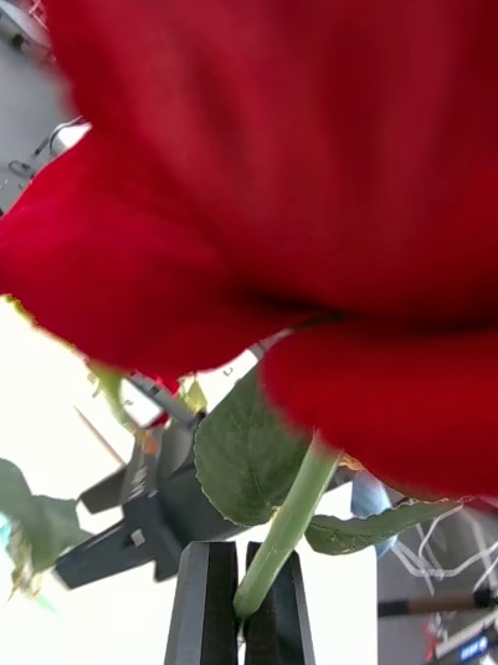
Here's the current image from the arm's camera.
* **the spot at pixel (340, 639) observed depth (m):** 0.631
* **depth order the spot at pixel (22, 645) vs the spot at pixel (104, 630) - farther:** spot at pixel (104, 630)
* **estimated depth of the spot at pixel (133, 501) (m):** 0.305
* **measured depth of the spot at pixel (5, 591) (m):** 0.372
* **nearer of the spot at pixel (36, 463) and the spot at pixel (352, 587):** spot at pixel (36, 463)
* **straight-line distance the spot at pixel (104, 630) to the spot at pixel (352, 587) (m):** 0.447
